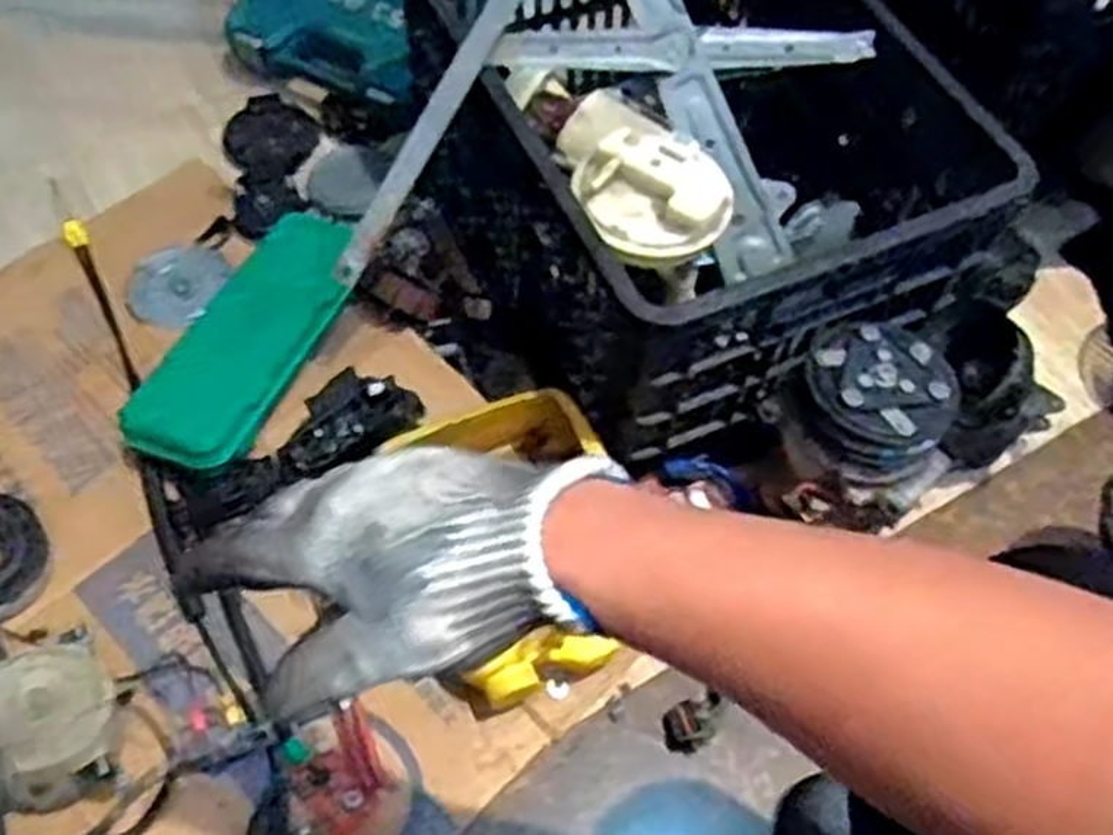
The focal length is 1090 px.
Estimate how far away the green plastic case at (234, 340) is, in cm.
97.8
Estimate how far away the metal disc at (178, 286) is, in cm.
103.8
